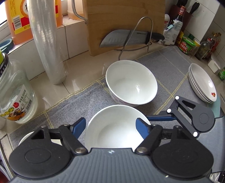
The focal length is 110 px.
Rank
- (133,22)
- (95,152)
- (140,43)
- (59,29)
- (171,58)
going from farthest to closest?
1. (171,58)
2. (140,43)
3. (133,22)
4. (59,29)
5. (95,152)

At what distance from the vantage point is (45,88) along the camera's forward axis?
22.5 cm

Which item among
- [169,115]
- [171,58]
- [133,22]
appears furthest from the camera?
[171,58]

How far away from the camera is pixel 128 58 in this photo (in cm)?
31.7

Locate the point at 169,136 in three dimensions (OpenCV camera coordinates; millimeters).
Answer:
(55, 40, 82)

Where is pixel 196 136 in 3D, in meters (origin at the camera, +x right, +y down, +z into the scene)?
(0.124, 0.060, 0.105)

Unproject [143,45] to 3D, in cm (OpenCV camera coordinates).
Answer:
(13.1, -19.9, 37.7)

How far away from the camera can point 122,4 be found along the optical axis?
0.18 m

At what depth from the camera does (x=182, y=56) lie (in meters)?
0.42

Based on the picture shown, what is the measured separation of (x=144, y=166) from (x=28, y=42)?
0.908 ft

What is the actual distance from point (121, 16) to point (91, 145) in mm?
270

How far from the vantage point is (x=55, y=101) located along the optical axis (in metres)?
0.21

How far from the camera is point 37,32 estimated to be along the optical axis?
11.6 centimetres

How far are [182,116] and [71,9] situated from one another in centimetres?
34.8

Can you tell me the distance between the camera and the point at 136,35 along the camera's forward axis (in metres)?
0.26

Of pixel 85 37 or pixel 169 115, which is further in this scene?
pixel 85 37

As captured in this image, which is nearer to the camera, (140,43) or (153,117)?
(153,117)

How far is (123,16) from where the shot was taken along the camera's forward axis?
204 millimetres

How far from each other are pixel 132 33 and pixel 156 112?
0.21m

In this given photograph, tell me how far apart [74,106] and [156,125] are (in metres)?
0.17

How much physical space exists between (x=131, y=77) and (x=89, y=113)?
13.2 centimetres

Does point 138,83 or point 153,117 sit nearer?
point 153,117

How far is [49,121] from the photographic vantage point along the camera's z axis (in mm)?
185
